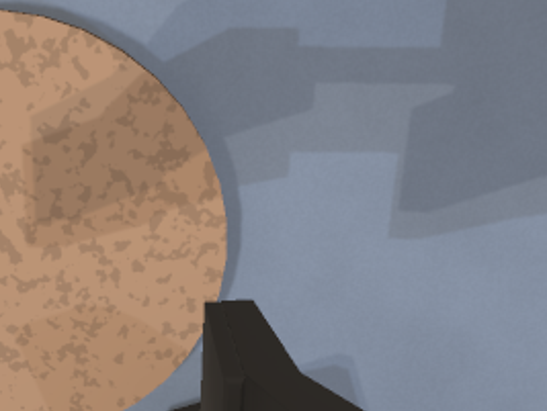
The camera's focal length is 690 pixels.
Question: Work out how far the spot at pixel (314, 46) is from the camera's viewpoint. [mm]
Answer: It's about 135 mm away.

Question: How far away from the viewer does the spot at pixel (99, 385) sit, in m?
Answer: 0.145 m.

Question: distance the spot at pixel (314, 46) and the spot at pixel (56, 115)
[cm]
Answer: Just about 5.1 cm.

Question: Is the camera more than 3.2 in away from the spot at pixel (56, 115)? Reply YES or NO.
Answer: YES

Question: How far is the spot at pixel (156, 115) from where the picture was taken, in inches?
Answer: I'd say 5.1 in.

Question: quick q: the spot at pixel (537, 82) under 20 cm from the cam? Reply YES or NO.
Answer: YES

